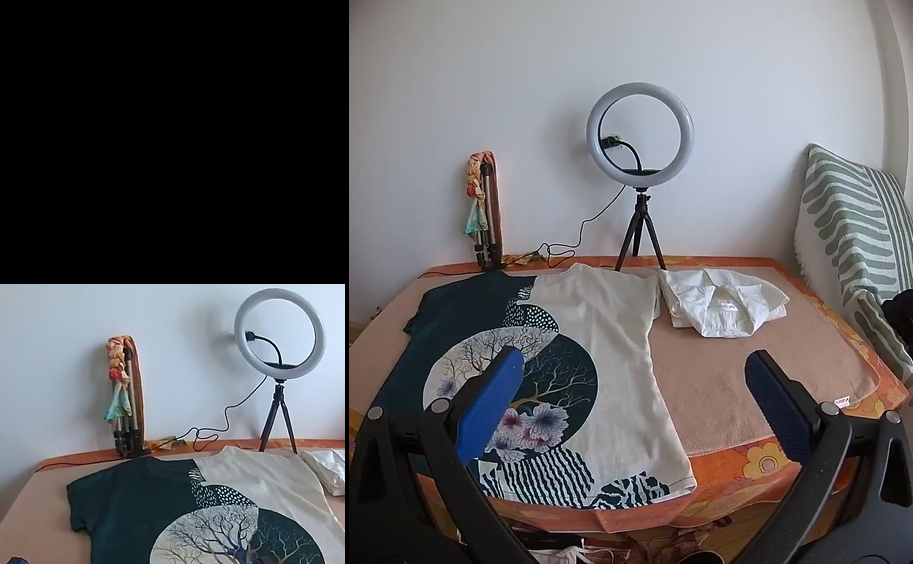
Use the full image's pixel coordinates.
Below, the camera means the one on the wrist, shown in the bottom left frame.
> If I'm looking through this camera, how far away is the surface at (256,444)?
Its depth is about 792mm.
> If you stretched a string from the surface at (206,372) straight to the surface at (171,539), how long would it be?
The distance is about 499mm.
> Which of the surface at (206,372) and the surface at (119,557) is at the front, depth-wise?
I'd say the surface at (119,557).
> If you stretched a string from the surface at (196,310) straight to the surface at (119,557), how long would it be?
About 643mm.
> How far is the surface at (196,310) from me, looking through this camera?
The surface at (196,310) sits about 689mm away.
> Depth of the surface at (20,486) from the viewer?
786mm from the camera.
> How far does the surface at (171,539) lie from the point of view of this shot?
Close to 396mm.
